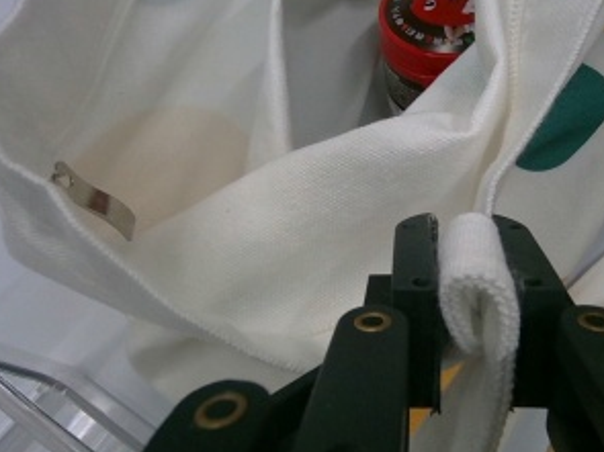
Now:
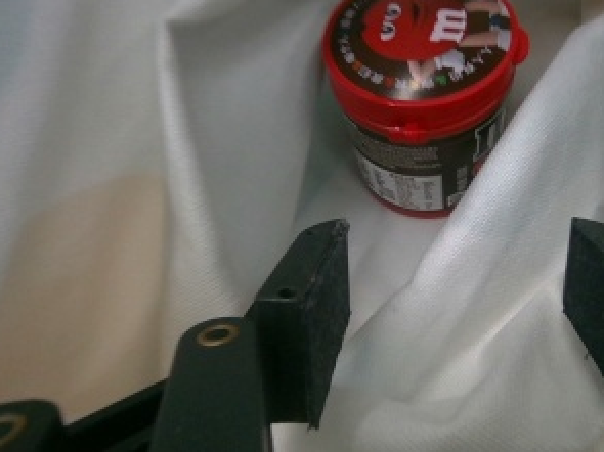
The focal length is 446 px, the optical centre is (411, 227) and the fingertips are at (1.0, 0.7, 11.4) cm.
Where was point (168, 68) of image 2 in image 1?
[277, 17]
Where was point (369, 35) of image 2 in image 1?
[415, 7]
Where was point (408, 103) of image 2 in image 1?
[441, 54]
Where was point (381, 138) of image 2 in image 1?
[416, 85]
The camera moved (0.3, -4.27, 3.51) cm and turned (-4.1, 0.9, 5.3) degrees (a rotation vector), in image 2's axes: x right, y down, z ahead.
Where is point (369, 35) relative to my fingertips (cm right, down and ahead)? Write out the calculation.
In image 1: (415, 7)
Lens distortion: small
Without the rotation = (415, 7) rotated by (4.1, -0.9, -5.3) degrees = (385, -33)
Shift in y = -33 − 35 = -68 px
Pixels from centre = -33 − 227 = -260 px
Depth = (focal length × move down − pixels from centre × move ahead) ÷ shift = (446 × (-4.27) − (-260) × 3.51) ÷ (-68) = (-1904.42 − (-912.6)) ÷ (-68) = -991.82 ÷ (-68) = 14.6 cm
Right of the camera = (x − centre x) × depth ÷ focal length = (369 − 411) × 14.6 ÷ 446 = -1.4 cm
Down from the camera = (y − centre y) × depth ÷ focal length = (35 − 227) × 14.6 ÷ 446 = -6.3 cm
Offset = (right, down, depth) − fingertips = (-1.4, -6.3, 14.6) − (1.0, 0.7, 11.4) = (-2.4, -7.0, 3.2) cm
Is that point where the fingertips would close? no
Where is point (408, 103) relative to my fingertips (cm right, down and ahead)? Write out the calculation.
In image 1: (441, 54)
Lens distortion: small
Without the rotation = (441, 54) rotated by (4.1, -0.9, -5.3) degrees = (417, 15)
Shift in y = 15 − 103 = -88 px
Pixels from centre = 15 − 227 = -212 px
Depth = (focal length × move down − pixels from centre × move ahead) ÷ shift = (446 × (-4.27) − (-212) × 3.51) ÷ (-88) = (-1904.42 − (-744.12)) ÷ (-88) = -1160.3 ÷ (-88) = 13.2 cm
Right of the camera = (x − centre x) × depth ÷ focal length = (408 − 411) × 13.2 ÷ 446 = -0.1 cm
Down from the camera = (y − centre y) × depth ÷ focal length = (103 − 227) × 13.2 ÷ 446 = -3.7 cm
Offset = (right, down, depth) − fingertips = (-0.1, -3.7, 13.2) − (1.0, 0.7, 11.4) = (-1.1, -4.4, 1.8) cm
Is that point where the fingertips would close? no
